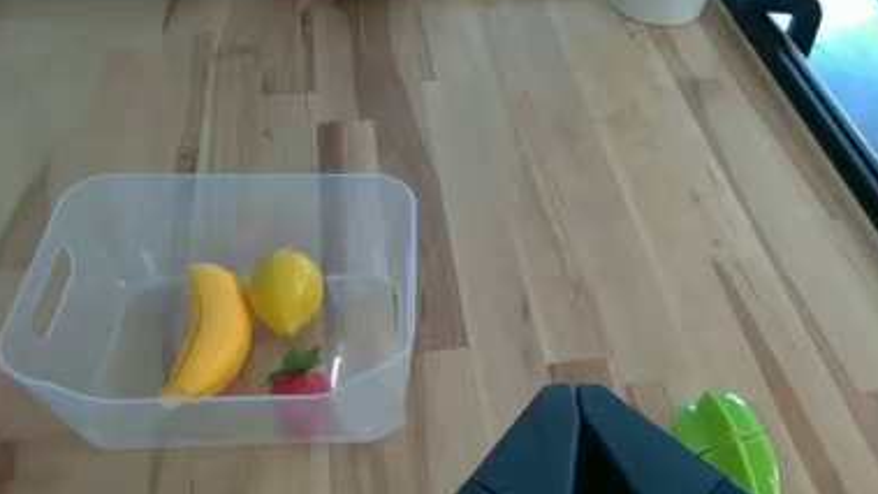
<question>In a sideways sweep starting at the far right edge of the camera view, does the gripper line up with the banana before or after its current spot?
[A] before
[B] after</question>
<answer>B</answer>
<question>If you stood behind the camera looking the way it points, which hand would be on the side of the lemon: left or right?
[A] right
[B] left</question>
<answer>B</answer>
